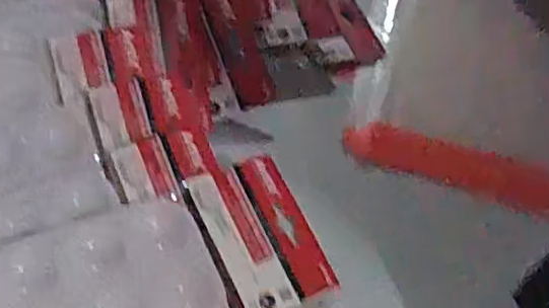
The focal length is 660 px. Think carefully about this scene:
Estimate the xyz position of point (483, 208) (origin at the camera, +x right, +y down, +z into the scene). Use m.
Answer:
(0.141, 0.037, 0.458)

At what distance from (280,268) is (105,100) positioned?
16.0 centimetres

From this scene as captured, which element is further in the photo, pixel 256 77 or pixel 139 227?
pixel 256 77

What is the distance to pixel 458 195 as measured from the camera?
1.538ft

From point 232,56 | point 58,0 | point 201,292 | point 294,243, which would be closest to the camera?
point 201,292

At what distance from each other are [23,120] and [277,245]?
181mm

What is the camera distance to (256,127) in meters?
0.498

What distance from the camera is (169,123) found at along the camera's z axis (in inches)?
17.34

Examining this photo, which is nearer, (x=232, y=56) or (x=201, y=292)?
(x=201, y=292)

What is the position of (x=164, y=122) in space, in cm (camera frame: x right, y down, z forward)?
(-7.3, -2.1, 43.9)

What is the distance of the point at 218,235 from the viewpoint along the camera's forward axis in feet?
1.338

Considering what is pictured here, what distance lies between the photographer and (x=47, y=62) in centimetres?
43.6

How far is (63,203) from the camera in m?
0.394

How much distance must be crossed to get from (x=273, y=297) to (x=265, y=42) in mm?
226

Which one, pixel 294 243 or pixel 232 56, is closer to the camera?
pixel 294 243

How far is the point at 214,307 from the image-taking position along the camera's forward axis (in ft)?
1.250

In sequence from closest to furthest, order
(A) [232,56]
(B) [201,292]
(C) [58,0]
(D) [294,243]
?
(B) [201,292], (D) [294,243], (C) [58,0], (A) [232,56]

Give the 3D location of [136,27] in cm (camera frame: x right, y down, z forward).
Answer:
(-9.4, -8.6, 45.2)

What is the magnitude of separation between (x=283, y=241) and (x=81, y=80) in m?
0.171

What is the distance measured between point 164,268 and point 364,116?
21.0cm

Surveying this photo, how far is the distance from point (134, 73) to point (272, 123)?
113mm

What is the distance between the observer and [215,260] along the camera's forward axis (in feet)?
1.311

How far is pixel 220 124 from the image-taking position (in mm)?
493
